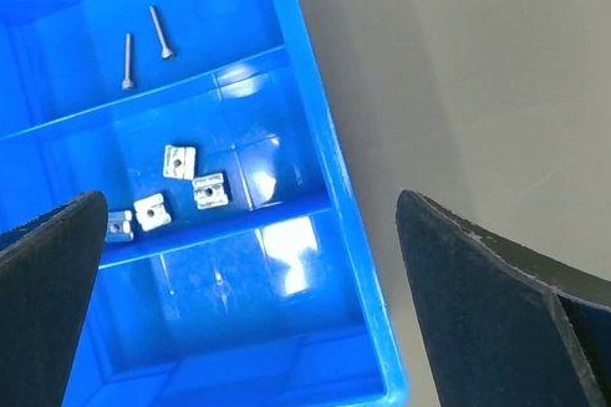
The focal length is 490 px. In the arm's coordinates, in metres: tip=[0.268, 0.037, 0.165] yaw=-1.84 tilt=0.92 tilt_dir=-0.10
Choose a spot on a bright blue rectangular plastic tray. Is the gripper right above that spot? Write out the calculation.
Bright blue rectangular plastic tray: pixel (239, 315)
Spot straight below the gripper: (306, 174)
Error right in the image ≈ -0.042 m
Error up in the image ≈ -0.089 m
Image right, in the arm's axes = (cos(yaw), sin(yaw)) = (cos(-1.84), sin(-1.84)) = (-0.266, -0.964)
Image up, in the arm's axes = (-sin(yaw), cos(yaw)) = (0.964, -0.266)
Move = error right · image right + error up · image up = -0.042 · (-0.266, -0.964) + (-0.089) · (0.964, -0.266) = (-0.075, 0.064) m
Goal = tip + move = (0.268, 0.037) + (-0.075, 0.064) = (0.193, 0.101) m
Length of the move = √((-0.075)² + 0.064²) = 0.099 m
Lined up (within 0.02 m)? 0.099 ≥ 0.02, so no
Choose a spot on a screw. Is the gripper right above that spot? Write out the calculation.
Screw: pixel (167, 54)
Spot straight below the gripper: (306, 174)
Error right in the image ≈ -0.086 m
Error up in the image ≈ 0.074 m
Image right, in the arm's axes = (cos(yaw), sin(yaw)) = (cos(-1.84), sin(-1.84)) = (-0.266, -0.964)
Image up, in the arm's axes = (-sin(yaw), cos(yaw)) = (0.964, -0.266)
Move = error right · image right + error up · image up = -0.086 · (-0.266, -0.964) + 0.074 · (0.964, -0.266) = (0.094, 0.063) m
Goal = tip + move = (0.268, 0.037) + (0.094, 0.063) = (0.362, 0.100) m
Length of the move = √(0.094² + 0.063²) = 0.113 m
Lined up (within 0.02 m)? 0.113 ≥ 0.02, so no
